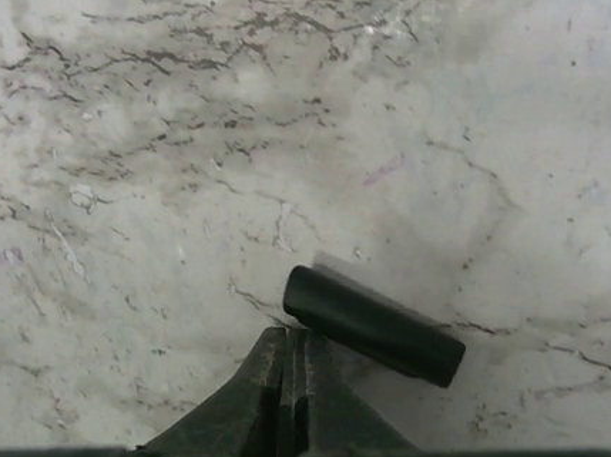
the black cap width - 1.3cm.
range to the black cap - 13.6cm.
the black cap longest visible dimension - 4.2cm.
